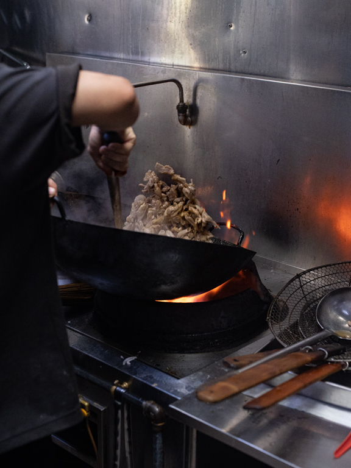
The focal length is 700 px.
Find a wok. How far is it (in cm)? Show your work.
Pixel: (142, 261)
Edge pixels: (55, 248), (237, 272)
Span in pixels = √((237 − 55)² + (272 − 248)²) = 184 px
Actual span ≈ 36.8 cm
Distance from the camera = focal length × actual span ÷ span in pixels = 700 × 36.8 ÷ 184 = 140.0 cm
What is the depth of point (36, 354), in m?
1.196
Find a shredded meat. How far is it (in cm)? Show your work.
Pixel: (169, 209)
Edge pixels: (138, 195), (212, 234)
Span in pixels = √((212 − 138)² + (234 − 195)²) = 84 px
Actual span ≈ 22.2 cm
Distance from the camera = focal length × actual span ÷ span in pixels = 700 × 22.2 ÷ 84 = 185.0 cm
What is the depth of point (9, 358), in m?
1.180
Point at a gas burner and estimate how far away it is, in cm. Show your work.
Pixel: (186, 319)
Edge pixels: (94, 327), (266, 311)
Span in pixels = √((266 − 94)² + (327 − 311)²) = 173 px
Actual span ≈ 38.3 cm
Distance from the camera = focal length × actual span ÷ span in pixels = 700 × 38.3 ÷ 173 = 155.0 cm
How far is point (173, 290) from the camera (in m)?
1.449
